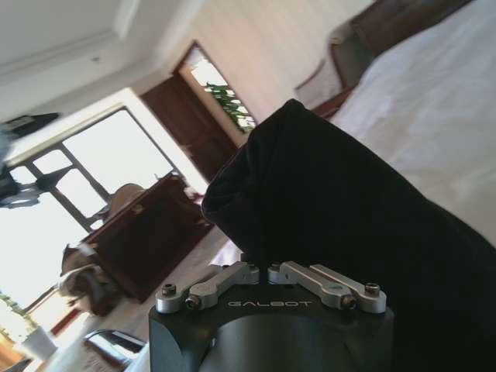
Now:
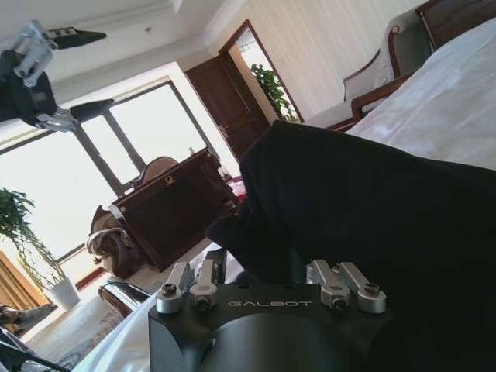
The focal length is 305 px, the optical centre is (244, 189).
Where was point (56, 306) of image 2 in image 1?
[31, 359]
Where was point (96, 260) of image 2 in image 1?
[70, 302]
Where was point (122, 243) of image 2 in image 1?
[97, 280]
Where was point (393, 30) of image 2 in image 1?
[333, 42]
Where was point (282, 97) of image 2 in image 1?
[238, 109]
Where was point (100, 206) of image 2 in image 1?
[67, 245]
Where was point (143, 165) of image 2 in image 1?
[108, 195]
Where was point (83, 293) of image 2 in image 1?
[60, 339]
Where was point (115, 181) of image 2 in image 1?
[80, 215]
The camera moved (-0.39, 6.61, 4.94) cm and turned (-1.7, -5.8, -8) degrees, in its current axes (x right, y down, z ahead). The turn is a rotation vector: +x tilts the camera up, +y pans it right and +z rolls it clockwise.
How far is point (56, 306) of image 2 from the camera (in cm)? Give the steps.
Same point in image 1: (31, 359)
Lens distortion: small
Without the rotation = (31, 359) rotated by (1.7, 5.8, 8) degrees = (58, 310)
Disparity in y = 310 - 306 = 4 px, too small to triangulate
Estimated depth ≈ 370.3 cm
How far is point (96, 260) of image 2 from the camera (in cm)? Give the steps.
Same point in image 1: (70, 302)
Lens distortion: small
Without the rotation = (70, 302) rotated by (1.7, 5.8, 8) degrees = (98, 265)
Disparity in y = 265 - 260 = 5 px, too small to triangulate
Estimated depth ≈ 358.6 cm
